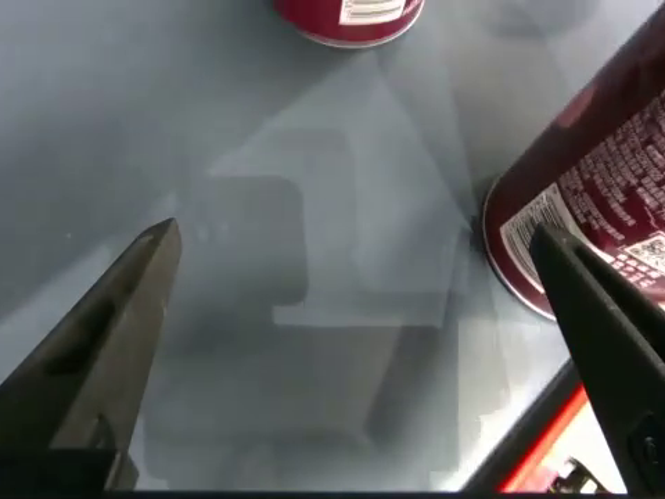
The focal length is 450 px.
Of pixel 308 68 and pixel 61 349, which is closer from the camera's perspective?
pixel 61 349

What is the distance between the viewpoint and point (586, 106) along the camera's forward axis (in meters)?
0.110

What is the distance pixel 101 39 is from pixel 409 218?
14.5cm

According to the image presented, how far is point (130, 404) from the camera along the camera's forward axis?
0.092 metres

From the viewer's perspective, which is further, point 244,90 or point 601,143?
point 244,90

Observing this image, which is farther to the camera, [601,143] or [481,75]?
[481,75]

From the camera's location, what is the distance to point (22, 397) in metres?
0.070

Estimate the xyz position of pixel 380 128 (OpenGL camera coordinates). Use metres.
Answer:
(0.018, 0.047, -0.179)

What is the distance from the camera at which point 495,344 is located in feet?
0.502

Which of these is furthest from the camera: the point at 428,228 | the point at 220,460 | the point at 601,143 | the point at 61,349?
the point at 428,228

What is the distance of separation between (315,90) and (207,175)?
0.056m

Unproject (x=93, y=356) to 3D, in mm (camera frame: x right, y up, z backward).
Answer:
(-42, -19, -78)

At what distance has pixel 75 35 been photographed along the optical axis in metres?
0.184

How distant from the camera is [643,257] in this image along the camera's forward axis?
10.5cm

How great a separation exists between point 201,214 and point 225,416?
70mm

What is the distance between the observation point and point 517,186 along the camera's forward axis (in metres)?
0.141

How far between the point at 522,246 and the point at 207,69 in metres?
0.137

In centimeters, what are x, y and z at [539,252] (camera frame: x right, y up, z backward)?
(5.5, -0.1, -12.3)

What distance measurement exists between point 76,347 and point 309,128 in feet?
0.397

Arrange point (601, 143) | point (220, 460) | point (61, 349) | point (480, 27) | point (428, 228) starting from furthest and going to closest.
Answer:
point (480, 27) → point (428, 228) → point (220, 460) → point (601, 143) → point (61, 349)

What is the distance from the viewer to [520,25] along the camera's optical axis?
0.663ft

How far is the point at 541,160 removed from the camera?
0.128 m

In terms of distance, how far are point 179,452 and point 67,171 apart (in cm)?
10.8
